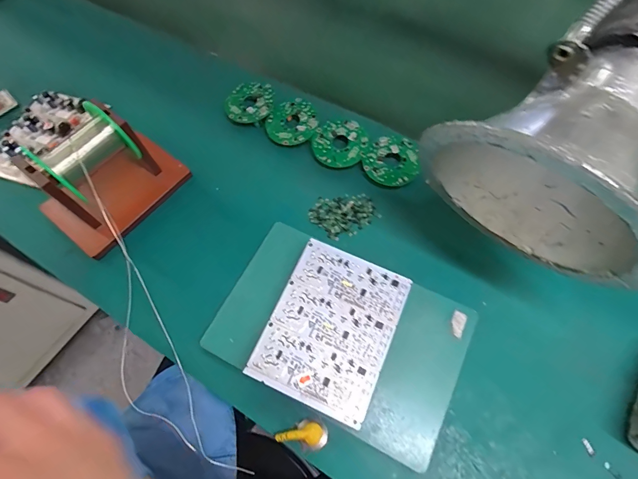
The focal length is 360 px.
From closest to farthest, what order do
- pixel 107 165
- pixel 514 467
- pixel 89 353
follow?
1. pixel 514 467
2. pixel 107 165
3. pixel 89 353

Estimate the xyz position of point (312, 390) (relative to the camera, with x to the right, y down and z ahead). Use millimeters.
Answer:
(-5, 125, 294)

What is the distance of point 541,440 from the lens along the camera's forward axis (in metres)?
0.292

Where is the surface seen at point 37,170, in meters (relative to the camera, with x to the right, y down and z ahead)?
(-0.252, -0.062, 0.318)

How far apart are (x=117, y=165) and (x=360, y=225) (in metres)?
0.262

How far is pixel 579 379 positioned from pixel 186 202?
0.422m

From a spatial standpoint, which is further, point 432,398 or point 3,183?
point 3,183

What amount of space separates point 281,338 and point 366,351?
0.075 m

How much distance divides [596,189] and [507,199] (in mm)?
148

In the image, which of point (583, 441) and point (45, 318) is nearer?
point (583, 441)

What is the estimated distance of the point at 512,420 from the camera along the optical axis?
0.984 feet

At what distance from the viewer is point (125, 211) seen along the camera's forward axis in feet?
1.258

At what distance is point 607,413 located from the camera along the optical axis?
29.7 centimetres

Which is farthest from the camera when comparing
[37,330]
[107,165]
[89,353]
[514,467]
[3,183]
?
[89,353]

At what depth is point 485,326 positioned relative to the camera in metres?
0.336

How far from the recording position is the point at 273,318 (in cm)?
31.6

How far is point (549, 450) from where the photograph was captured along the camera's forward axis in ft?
0.947

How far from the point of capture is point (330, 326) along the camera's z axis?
31.6cm

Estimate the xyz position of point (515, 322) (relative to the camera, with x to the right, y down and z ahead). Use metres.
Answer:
(0.184, 0.078, 0.332)

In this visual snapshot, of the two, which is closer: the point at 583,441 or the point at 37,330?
the point at 583,441

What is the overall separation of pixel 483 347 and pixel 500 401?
46 mm

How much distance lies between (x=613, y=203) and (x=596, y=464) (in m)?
0.233

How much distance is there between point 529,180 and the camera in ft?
1.028
